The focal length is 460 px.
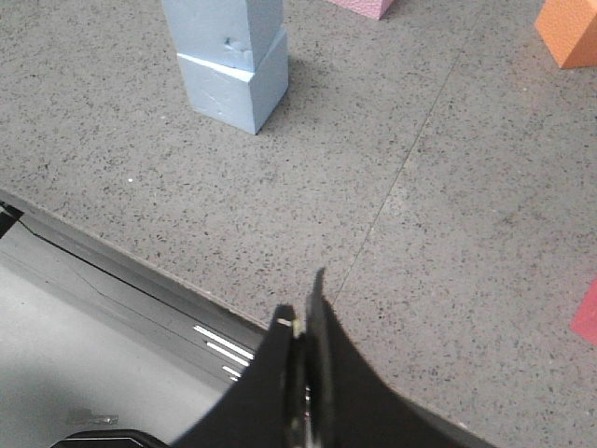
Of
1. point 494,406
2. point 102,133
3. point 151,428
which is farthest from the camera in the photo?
point 151,428

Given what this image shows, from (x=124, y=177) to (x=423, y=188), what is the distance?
0.224 m

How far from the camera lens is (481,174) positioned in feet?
1.149

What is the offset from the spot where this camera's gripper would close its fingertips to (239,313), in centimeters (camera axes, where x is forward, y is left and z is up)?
(18.1, 3.9, -3.3)

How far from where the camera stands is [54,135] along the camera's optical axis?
368mm

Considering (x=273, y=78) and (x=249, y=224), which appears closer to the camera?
(x=249, y=224)

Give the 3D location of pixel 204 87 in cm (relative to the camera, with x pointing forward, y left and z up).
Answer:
(34.6, 6.8, 9.5)

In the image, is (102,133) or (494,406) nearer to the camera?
(494,406)

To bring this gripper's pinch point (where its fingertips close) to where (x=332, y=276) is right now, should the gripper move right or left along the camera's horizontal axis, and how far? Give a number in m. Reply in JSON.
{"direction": "right", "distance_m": 0.022}

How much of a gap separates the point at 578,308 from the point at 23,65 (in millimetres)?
473

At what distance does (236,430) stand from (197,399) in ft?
3.694

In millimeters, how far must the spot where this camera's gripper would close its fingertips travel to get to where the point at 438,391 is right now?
192

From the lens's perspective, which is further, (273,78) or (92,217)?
(273,78)

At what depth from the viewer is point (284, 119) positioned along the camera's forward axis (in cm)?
37.6

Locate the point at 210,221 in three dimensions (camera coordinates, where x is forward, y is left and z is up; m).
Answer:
(0.330, 0.061, -0.006)

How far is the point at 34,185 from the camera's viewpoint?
34.5cm

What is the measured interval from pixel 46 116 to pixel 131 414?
902 mm

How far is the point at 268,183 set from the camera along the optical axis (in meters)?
0.346

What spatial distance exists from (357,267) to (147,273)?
0.149 metres

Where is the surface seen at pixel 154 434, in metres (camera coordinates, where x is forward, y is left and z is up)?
(1.053, 0.321, -0.502)

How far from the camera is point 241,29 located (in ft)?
0.959

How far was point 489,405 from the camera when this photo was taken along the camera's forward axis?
0.888ft

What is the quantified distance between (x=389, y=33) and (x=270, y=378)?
40.8 cm

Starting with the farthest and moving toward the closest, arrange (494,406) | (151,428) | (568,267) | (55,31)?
1. (151,428)
2. (55,31)
3. (568,267)
4. (494,406)

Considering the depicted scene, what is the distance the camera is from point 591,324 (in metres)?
0.274

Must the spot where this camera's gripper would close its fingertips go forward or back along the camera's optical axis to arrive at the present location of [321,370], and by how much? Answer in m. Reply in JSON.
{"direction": "back", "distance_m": 0.034}

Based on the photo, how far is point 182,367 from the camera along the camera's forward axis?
1126 mm
